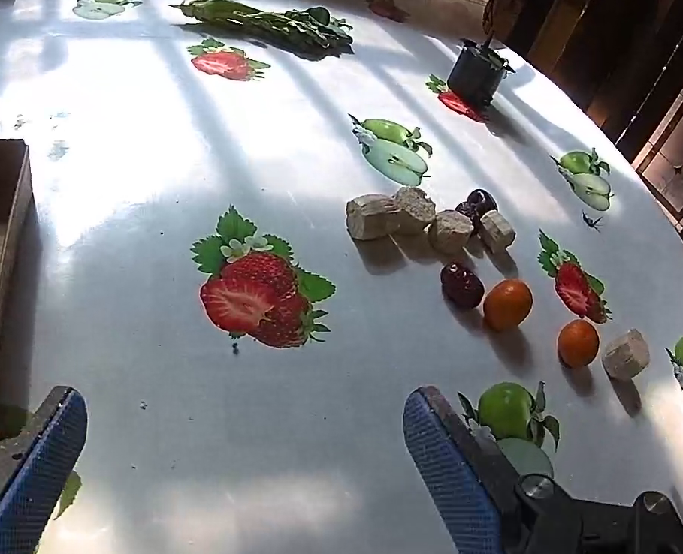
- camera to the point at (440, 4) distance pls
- 660 millimeters
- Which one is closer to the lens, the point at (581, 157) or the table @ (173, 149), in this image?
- the table @ (173, 149)
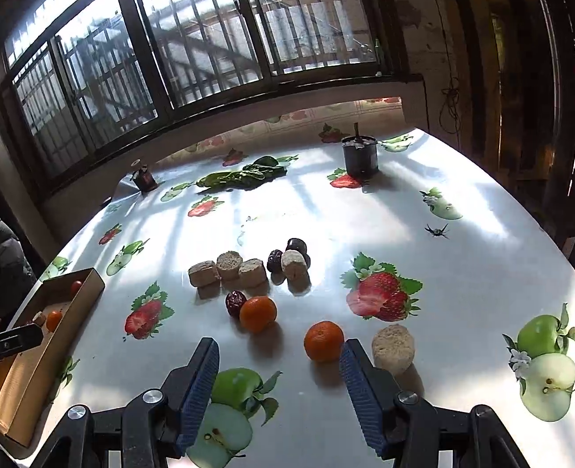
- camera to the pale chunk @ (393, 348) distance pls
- 159 millimeters
